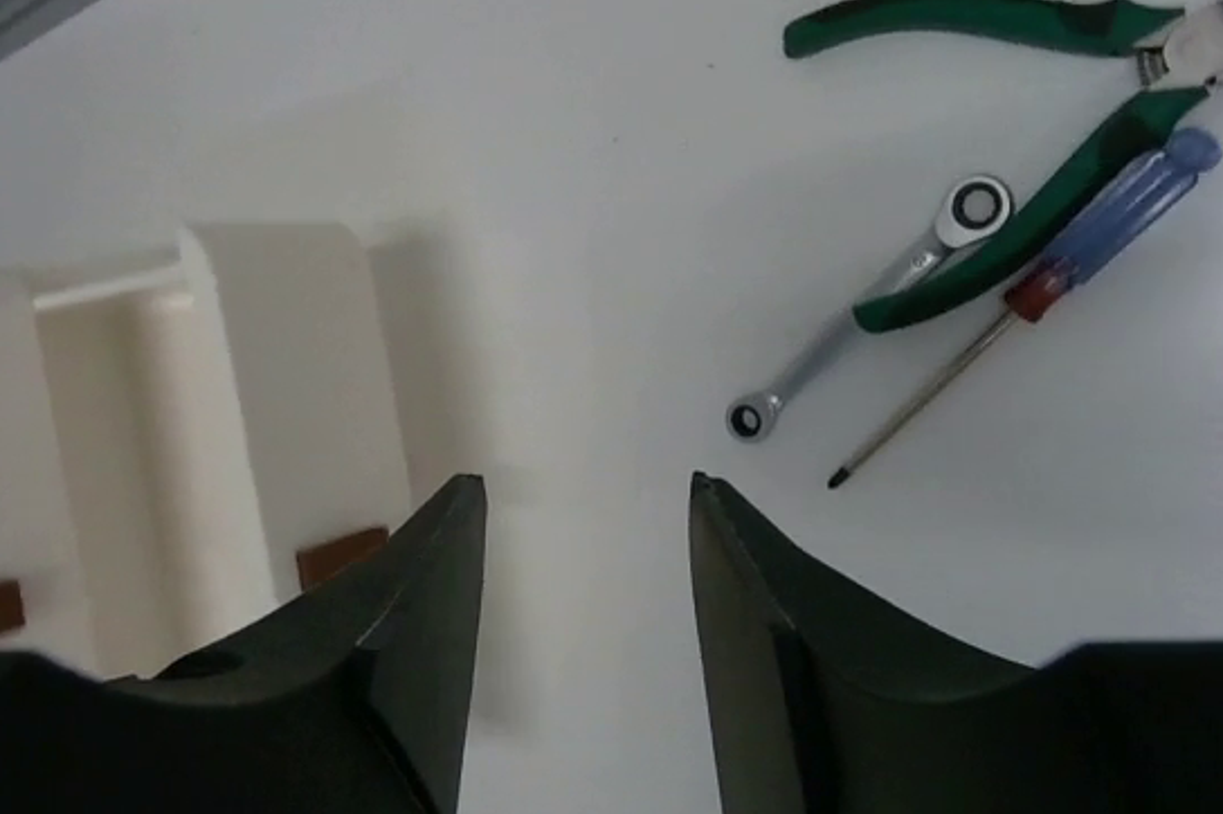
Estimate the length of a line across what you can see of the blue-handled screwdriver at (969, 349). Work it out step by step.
Physical size ≈ 16.6 cm
Endpoints: (832, 475), (1208, 133)
Size in the image = √((1208 − 832)² + (475 − 133)²) = 508 px
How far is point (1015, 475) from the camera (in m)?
0.31
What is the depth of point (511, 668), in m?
0.45
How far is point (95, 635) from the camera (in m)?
0.38
